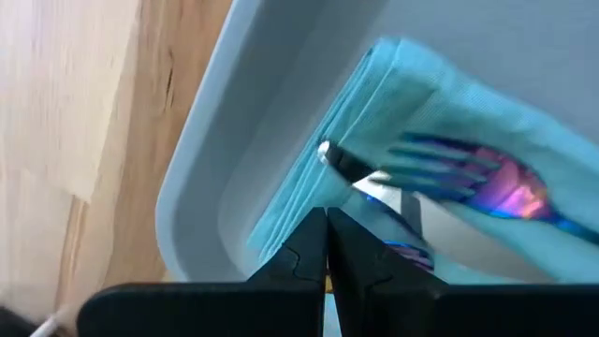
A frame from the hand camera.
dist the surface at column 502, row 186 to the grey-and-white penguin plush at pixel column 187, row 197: no grey-and-white penguin plush in this image
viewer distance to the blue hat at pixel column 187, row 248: blue hat not visible
